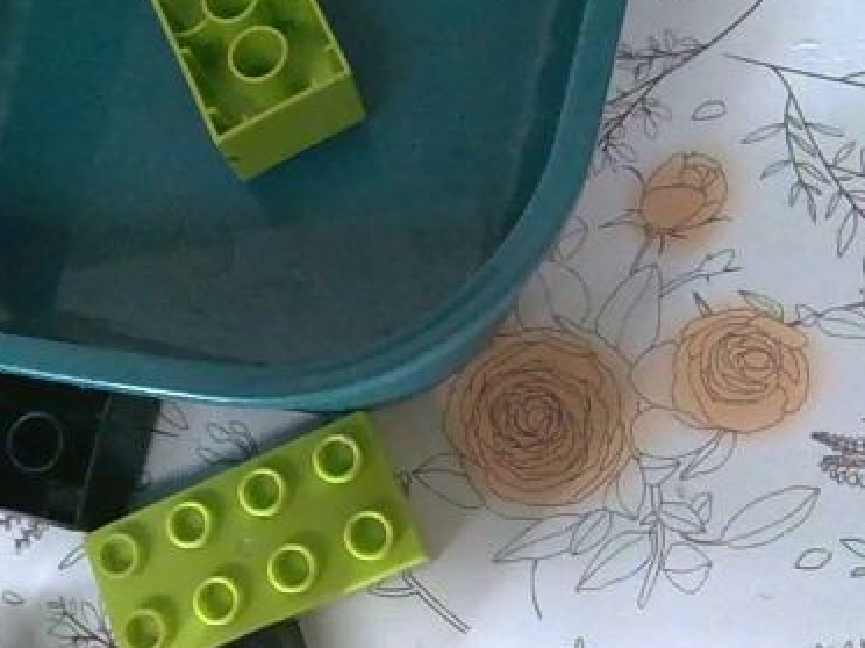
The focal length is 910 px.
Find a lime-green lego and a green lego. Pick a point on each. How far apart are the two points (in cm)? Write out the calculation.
Lime-green lego: at (238, 19), depth ≈ 19.1 cm
Green lego: at (256, 542), depth ≈ 17.8 cm
Offset across the image ≈ 10.9 cm
Depth offset = 19.1 − 17.8 = 1.3 cm
Straight-line distance = √(offset across the image² + depth offset²) = √(10.9² + 1.3²) = 11.0 cm
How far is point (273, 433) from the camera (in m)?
0.200
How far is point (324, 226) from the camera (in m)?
0.203
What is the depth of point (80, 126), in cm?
22.0
